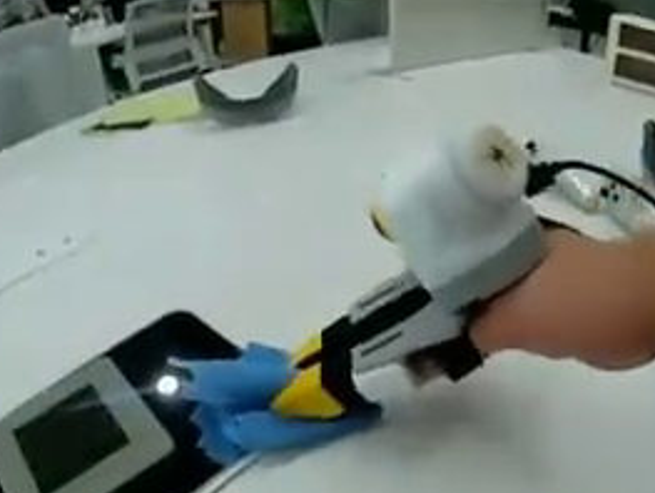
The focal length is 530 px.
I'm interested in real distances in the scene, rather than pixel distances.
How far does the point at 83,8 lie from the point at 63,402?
4.114 meters

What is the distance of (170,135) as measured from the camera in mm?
841

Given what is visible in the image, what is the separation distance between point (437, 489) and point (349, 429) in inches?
2.68

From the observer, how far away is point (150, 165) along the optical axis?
73.0cm

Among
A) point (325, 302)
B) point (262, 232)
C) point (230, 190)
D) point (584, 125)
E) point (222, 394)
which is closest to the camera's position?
point (222, 394)

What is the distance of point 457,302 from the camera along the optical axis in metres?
0.247

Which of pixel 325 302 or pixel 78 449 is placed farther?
pixel 325 302

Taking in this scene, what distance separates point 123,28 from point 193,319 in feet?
9.565

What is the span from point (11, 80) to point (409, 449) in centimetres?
114.4

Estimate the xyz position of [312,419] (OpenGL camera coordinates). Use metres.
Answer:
(-0.009, -0.103, -0.305)

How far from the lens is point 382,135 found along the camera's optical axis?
2.520ft

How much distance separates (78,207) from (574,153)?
2.263 feet

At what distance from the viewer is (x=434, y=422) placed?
31.9 cm

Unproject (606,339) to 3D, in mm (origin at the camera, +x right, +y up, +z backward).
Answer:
(130, -39, -220)

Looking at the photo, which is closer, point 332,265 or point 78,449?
point 78,449

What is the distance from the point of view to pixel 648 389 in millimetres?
328

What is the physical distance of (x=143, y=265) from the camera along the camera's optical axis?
0.500 m

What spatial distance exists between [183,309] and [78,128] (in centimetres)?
73.0

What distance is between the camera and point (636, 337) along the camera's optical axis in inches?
8.40

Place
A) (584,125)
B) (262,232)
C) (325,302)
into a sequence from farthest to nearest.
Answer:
(584,125)
(262,232)
(325,302)

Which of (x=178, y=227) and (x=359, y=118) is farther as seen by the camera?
(x=359, y=118)

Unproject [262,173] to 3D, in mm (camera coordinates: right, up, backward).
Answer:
(-82, 95, -667)

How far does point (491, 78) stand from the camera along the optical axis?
1.112 meters
